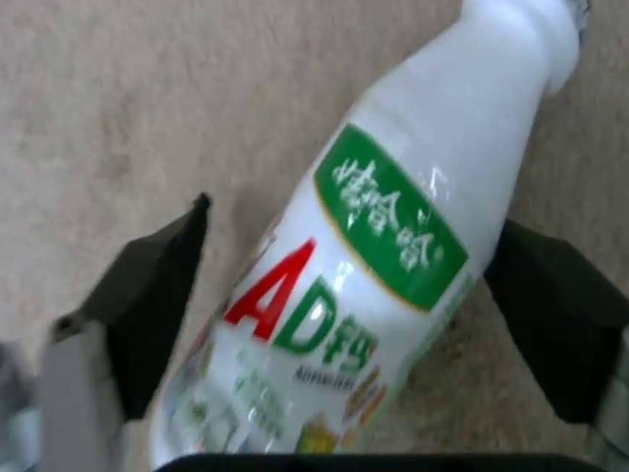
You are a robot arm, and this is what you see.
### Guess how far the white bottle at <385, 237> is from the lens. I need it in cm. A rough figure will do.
9 cm.

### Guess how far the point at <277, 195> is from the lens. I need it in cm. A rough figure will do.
15 cm.

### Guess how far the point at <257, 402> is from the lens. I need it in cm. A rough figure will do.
9 cm.

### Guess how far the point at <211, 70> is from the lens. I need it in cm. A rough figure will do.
15 cm.

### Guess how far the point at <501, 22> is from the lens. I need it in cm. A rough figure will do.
10 cm.

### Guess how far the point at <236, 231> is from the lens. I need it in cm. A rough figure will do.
15 cm.

